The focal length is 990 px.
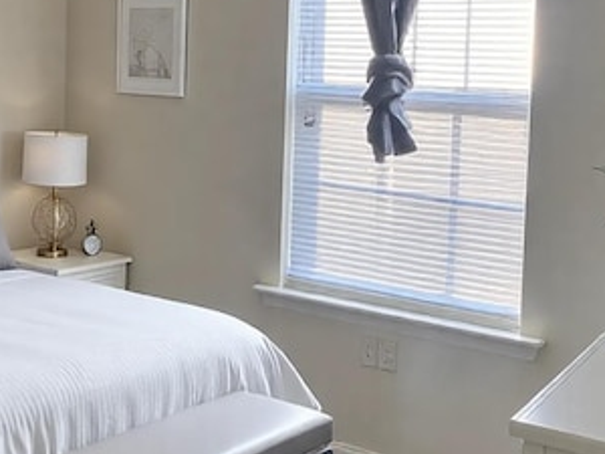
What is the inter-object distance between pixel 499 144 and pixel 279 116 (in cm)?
89

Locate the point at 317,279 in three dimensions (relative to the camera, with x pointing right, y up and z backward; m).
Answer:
(0.06, -0.20, -3.96)

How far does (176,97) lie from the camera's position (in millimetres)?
4182

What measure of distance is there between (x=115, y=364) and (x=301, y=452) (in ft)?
1.86

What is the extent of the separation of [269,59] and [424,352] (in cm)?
127

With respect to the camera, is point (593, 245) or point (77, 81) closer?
point (593, 245)

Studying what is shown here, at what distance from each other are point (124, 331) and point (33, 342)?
29 centimetres

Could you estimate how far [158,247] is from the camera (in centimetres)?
435

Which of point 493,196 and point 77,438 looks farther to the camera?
point 493,196

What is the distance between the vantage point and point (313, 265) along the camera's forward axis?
3.97 meters

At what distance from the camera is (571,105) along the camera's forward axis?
3.34 meters

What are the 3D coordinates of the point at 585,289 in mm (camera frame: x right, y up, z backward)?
(919, -197, -3397)

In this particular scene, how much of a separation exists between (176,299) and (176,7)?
1265 millimetres

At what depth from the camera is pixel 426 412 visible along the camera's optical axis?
372 cm

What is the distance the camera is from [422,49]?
11.9 ft

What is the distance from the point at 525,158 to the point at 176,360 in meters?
1.42

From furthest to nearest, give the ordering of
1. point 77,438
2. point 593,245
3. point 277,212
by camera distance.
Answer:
point 277,212
point 593,245
point 77,438

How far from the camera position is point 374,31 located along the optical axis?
3547 mm

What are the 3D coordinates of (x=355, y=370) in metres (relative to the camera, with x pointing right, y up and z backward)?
(0.20, -0.54, -3.86)

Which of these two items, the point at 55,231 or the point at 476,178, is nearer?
the point at 476,178

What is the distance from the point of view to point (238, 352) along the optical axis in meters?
3.08

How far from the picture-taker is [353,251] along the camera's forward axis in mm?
3870

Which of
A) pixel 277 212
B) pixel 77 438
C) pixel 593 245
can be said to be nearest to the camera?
pixel 77 438
